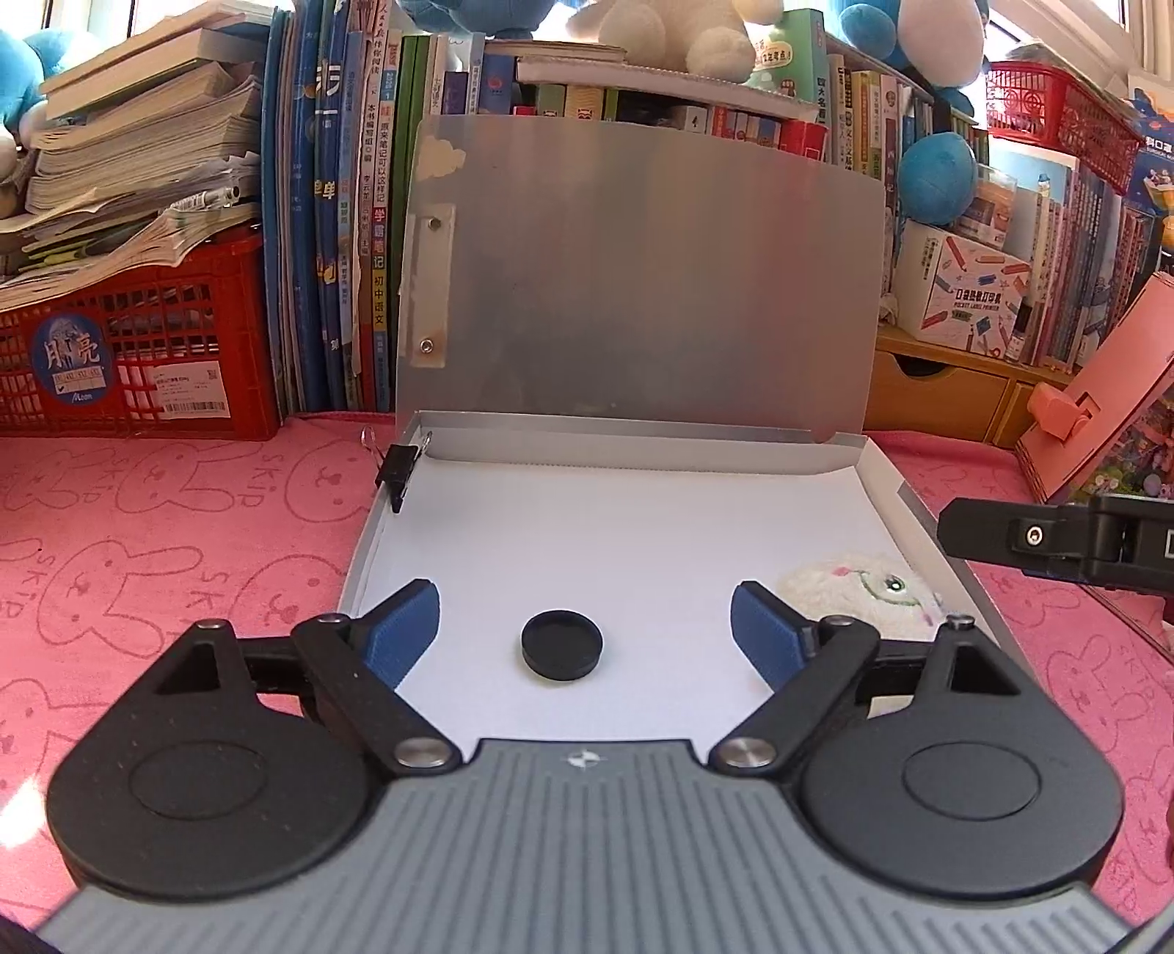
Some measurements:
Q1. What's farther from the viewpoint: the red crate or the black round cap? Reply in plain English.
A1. Probably the red crate.

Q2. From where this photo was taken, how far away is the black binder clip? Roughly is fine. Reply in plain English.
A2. 260 mm from the camera.

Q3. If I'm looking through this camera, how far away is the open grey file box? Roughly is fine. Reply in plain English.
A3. 283 mm.

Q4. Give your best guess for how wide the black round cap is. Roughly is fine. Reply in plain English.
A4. Close to 33 mm.

